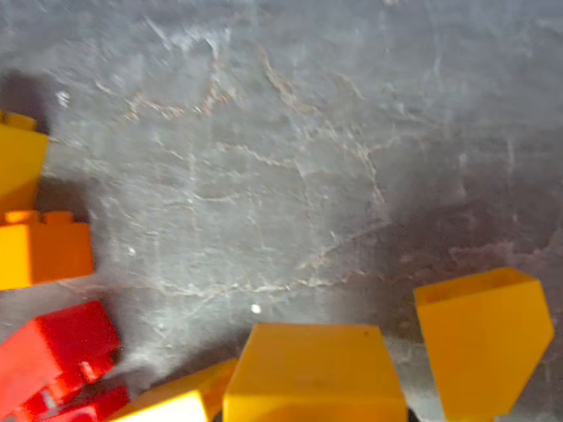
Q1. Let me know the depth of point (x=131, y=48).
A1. 0.176 m.

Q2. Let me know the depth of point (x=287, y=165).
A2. 0.159 m.

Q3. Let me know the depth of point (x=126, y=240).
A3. 0.176 m.

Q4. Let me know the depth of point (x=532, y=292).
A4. 0.109 m.

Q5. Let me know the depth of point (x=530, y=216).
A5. 0.137 m.

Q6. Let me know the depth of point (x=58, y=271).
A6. 0.163 m.

